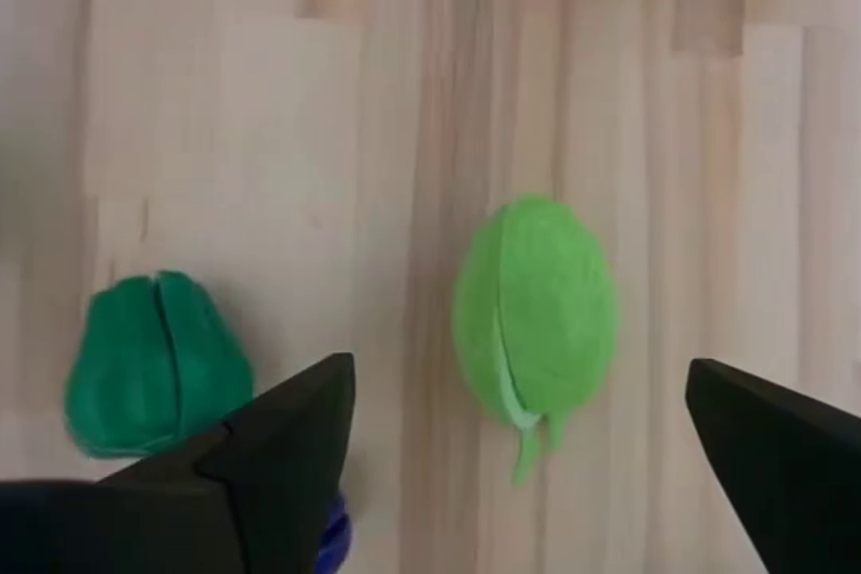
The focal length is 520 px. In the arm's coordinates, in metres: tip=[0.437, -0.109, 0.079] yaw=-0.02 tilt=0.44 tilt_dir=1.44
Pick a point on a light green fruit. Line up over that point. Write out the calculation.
Light green fruit: at (533, 321)
Spot straight below the gripper: (499, 367)
Error right in the picture ≈ 0.009 m
Error up in the picture ≈ 0.013 m
Picture right, in the arm's axes = (cos(yaw), sin(yaw)) = (cos(-0.02), sin(-0.02)) = (1.000, -0.020)
Picture up, in the arm's axes = (-sin(yaw), cos(yaw)) = (0.020, 1.000)
Move = error right × picture right + error up × picture up = 0.009 × (1.000, -0.020) + 0.013 × (0.020, 1.000) = (0.009, 0.013) m
New position = tip + move = (0.437, -0.109) + (0.009, 0.013) = (0.446, -0.096) m
Distance to move = √(0.009² + 0.013²) = 0.016 m
Lined up to begin with (within 0.02 m)? 0.016 < 0.02, so yes
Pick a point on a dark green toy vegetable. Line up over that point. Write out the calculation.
Dark green toy vegetable: at (161, 373)
Spot straight below the gripper: (499, 367)
Error right in the picture ≈ -0.091 m
Error up in the picture ≈ -0.002 m
Picture right, in the arm's axes = (cos(yaw), sin(yaw)) = (cos(-0.02), sin(-0.02)) = (1.000, -0.020)
Picture up, in the arm's axes = (-sin(yaw), cos(yaw)) = (0.020, 1.000)
Move = error right × picture right + error up × picture up = -0.091 × (1.000, -0.020) + (-0.002) × (0.020, 1.000) = (-0.091, 0.000) m
New position = tip + move = (0.437, -0.109) + (-0.091, 0.000) = (0.346, -0.109) m
Distance to move = √((-0.091)² + 0.000²) = 0.091 m
Lined up to begin with (within 0.02 m)? 0.091 ≥ 0.02, so no
